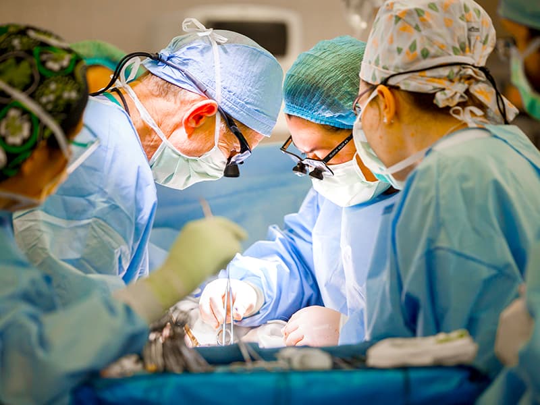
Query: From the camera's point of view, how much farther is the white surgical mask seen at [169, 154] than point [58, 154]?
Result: Around 0.37 meters
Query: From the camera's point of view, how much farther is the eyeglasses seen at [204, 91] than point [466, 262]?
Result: Around 0.37 meters
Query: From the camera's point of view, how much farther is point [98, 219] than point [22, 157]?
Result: Around 0.23 meters
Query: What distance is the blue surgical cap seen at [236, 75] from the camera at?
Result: Around 1.42 meters
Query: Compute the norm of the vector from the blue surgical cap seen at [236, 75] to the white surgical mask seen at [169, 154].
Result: Around 0.17 meters
